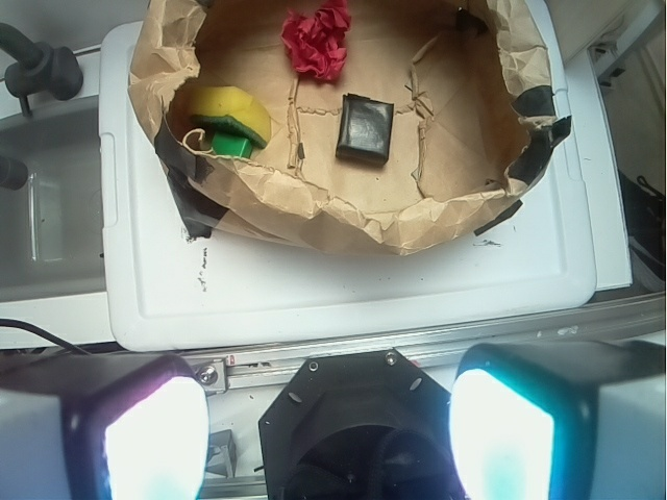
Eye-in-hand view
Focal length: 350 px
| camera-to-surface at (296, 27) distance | 260 mm |
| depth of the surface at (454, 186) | 280 mm |
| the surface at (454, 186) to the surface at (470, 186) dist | 13 mm |
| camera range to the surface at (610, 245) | 281 mm |
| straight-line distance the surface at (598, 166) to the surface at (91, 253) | 455 mm |
